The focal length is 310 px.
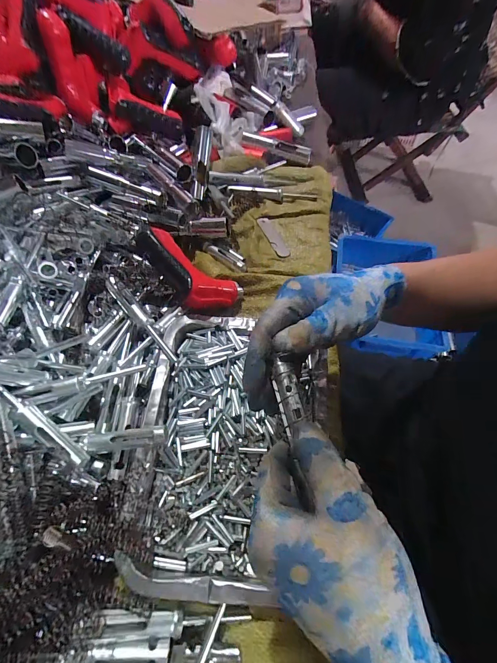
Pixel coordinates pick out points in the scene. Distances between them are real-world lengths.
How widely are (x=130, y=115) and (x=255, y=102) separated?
8.62 inches

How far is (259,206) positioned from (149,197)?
0.541 ft

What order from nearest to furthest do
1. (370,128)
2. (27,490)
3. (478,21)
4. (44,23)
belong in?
(27,490)
(44,23)
(478,21)
(370,128)

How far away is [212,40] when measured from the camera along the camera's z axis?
497mm

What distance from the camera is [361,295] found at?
9.59 inches

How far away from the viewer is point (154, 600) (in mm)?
239

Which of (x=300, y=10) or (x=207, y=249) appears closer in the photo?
(x=207, y=249)

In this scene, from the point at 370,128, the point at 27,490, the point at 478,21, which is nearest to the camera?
the point at 27,490

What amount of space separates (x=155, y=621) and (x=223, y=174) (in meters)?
0.535

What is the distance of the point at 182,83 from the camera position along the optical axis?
0.538 metres

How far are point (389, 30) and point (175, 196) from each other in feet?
3.166

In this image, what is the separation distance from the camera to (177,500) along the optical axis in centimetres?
28.6

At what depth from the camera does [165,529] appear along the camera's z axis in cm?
27.7

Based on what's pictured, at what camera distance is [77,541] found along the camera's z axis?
0.248 metres

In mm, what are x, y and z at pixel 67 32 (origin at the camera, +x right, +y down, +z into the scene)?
(-260, -429, 446)

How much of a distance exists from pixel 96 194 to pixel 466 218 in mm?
1759

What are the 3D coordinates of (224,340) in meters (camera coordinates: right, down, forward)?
(-0.029, 0.011, 0.363)

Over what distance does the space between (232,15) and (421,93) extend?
68.3 centimetres

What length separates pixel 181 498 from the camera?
28.6 cm

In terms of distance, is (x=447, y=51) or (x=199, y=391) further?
(x=447, y=51)

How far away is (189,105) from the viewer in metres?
0.562

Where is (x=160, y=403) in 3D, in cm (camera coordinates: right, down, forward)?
(-9.0, 7.3, 31.7)

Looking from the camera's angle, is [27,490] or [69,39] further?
[69,39]
